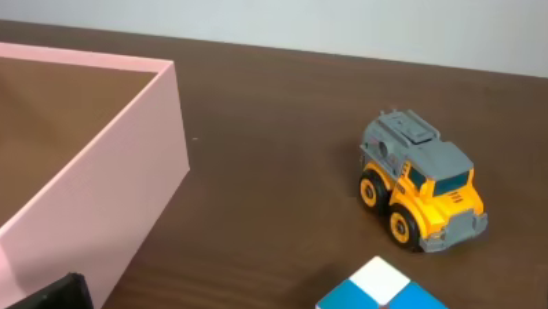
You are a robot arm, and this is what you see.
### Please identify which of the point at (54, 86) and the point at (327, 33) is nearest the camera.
The point at (54, 86) is the nearer one.

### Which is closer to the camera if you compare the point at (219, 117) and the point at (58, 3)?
The point at (219, 117), I think.

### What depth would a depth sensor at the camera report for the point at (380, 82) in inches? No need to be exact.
Its depth is about 22 in.

